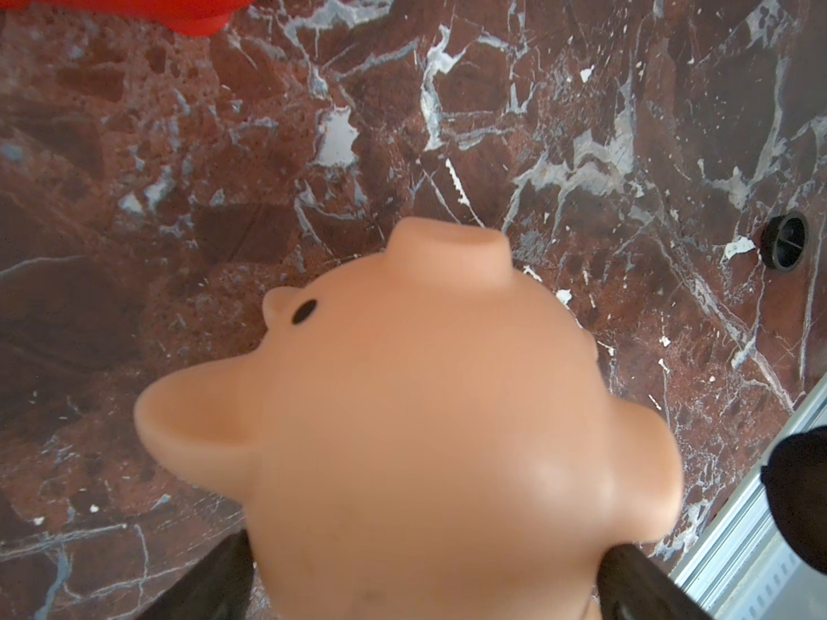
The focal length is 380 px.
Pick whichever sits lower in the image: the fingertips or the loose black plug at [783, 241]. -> the fingertips
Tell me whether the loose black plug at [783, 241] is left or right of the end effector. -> right
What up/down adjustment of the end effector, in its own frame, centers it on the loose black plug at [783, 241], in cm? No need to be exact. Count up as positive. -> 3
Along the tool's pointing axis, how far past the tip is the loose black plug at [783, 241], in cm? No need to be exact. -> 18
